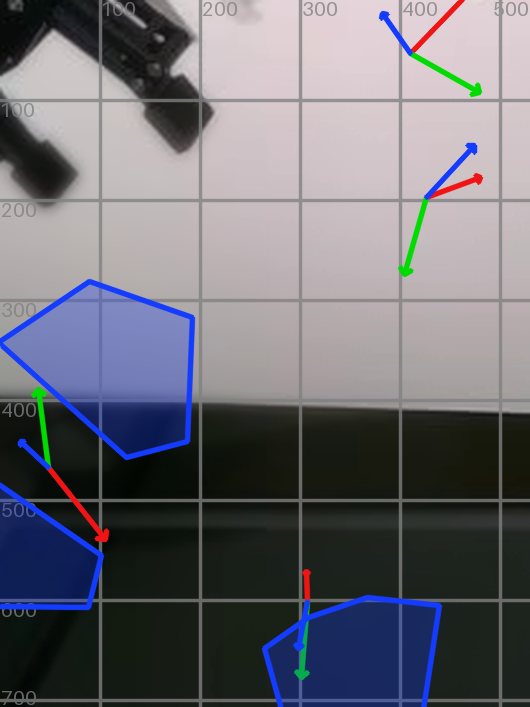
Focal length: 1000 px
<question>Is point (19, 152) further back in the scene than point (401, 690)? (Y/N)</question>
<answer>N</answer>
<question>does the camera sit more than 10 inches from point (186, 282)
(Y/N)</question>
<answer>Y</answer>
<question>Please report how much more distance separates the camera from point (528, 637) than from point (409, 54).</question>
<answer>24.6 inches</answer>
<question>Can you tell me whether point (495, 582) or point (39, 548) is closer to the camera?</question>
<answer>point (495, 582)</answer>
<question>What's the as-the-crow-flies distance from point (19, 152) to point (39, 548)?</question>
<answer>51.5 inches</answer>
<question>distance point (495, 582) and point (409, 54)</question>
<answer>31.9 inches</answer>
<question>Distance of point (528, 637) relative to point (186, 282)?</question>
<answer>24.7 inches</answer>
